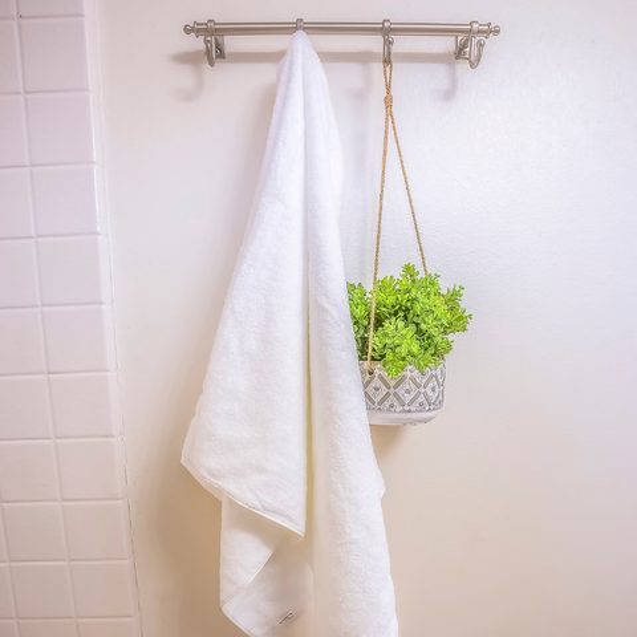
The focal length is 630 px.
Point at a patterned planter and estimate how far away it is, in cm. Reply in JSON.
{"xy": [402, 394], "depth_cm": 93.4}
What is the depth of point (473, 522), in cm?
114.7
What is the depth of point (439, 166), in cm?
109.0
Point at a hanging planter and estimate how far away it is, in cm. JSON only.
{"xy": [404, 325], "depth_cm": 91.7}
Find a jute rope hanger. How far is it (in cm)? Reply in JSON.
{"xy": [381, 195], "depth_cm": 104.2}
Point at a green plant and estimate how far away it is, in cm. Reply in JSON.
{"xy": [408, 320], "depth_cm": 93.1}
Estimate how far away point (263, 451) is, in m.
0.953
